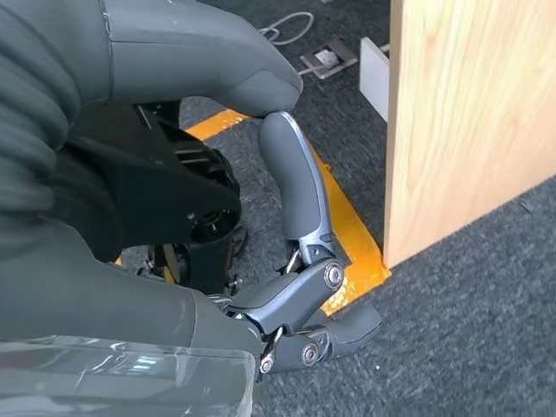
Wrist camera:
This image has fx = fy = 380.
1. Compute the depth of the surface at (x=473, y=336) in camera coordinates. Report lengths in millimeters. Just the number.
671
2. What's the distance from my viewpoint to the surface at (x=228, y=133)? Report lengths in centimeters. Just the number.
105.2
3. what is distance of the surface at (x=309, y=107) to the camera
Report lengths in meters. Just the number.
1.033
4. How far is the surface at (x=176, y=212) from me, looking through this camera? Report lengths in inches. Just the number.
13.3
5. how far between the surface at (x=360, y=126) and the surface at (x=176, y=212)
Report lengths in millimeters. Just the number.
731
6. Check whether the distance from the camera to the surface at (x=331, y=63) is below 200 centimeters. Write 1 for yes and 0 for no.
1
